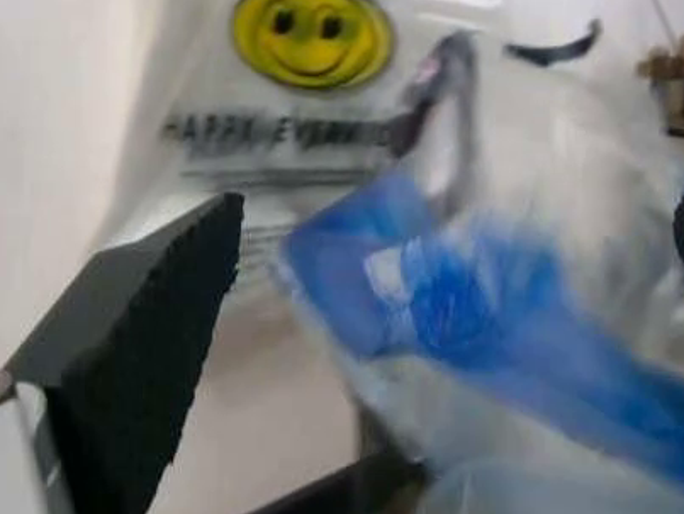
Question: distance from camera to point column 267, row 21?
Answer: 40.2 cm

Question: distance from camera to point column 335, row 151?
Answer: 43.7 cm

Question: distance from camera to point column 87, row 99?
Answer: 37.1 cm

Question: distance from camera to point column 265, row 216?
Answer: 42.5 cm

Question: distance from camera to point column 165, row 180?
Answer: 38.4 cm

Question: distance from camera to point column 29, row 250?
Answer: 37.4 cm

